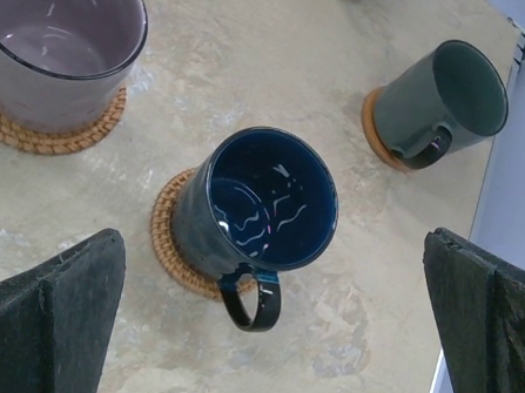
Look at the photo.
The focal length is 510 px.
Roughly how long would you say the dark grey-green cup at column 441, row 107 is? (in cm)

11.7

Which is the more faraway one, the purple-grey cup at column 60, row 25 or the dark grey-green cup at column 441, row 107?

dark grey-green cup

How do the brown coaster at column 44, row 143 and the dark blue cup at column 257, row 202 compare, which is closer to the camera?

brown coaster

